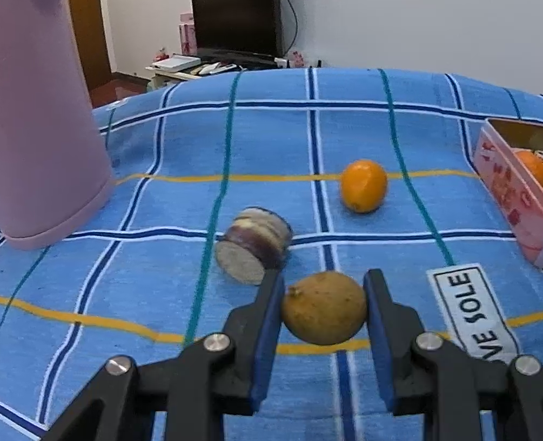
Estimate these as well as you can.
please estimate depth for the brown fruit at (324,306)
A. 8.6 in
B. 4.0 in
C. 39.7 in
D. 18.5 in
B.
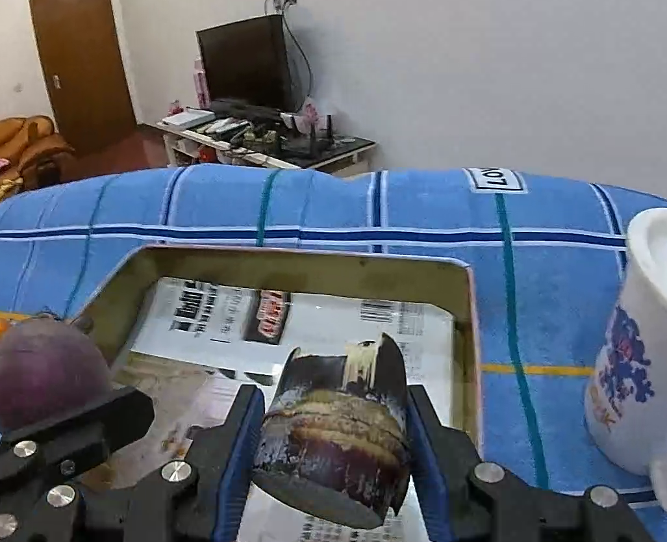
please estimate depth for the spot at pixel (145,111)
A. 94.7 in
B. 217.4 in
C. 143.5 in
C.
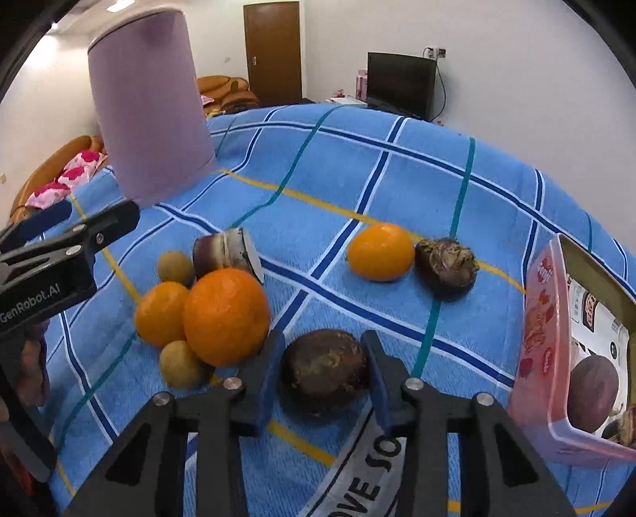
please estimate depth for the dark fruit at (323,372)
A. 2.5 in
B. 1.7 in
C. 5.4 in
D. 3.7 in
D.
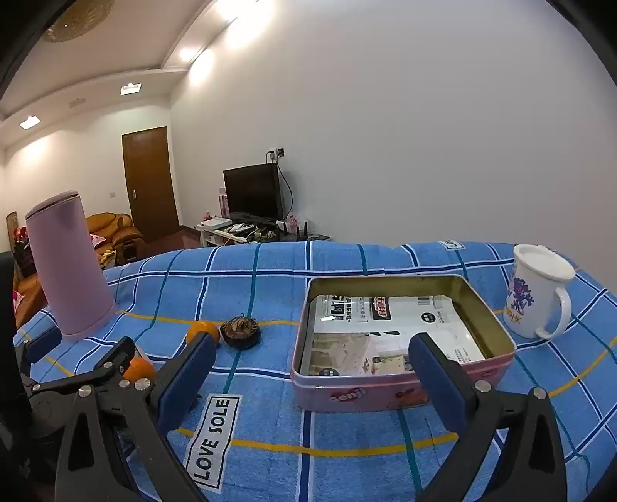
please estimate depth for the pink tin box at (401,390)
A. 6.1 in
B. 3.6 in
A.
